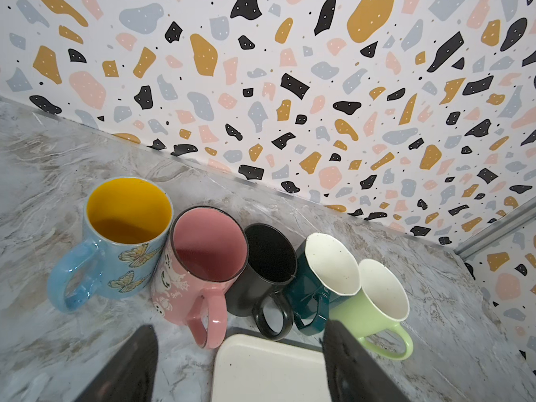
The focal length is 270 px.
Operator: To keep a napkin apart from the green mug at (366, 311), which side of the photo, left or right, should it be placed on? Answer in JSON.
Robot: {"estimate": "left"}
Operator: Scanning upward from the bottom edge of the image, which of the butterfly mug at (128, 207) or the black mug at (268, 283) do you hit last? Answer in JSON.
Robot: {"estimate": "the butterfly mug"}
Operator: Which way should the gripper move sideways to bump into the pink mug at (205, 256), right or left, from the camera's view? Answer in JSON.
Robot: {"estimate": "left"}
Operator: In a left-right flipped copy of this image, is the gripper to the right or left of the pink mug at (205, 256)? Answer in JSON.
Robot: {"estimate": "left"}
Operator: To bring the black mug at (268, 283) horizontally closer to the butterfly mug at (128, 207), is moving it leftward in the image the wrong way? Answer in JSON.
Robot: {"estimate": "no"}
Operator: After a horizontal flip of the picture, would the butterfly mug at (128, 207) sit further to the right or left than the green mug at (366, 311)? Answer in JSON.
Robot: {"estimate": "right"}
